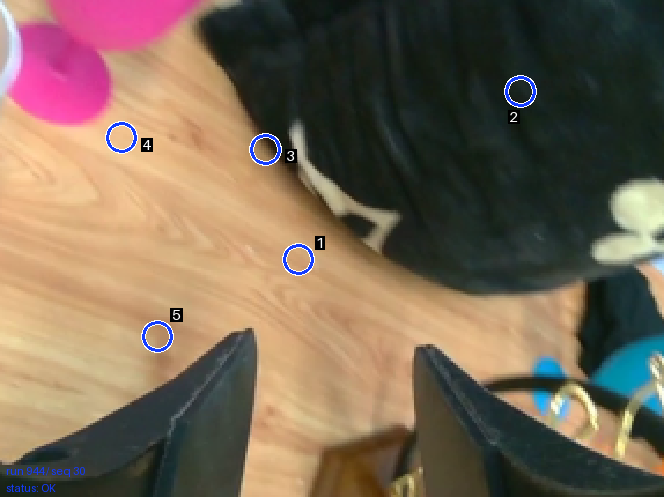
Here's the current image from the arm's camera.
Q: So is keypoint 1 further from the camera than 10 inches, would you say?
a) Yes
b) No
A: a
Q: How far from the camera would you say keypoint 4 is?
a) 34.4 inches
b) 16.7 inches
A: b
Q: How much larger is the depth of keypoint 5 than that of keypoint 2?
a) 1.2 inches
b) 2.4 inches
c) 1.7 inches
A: b
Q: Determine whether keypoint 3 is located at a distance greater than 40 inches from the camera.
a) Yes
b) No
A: b
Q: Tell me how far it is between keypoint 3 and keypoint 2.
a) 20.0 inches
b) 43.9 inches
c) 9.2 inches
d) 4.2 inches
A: c
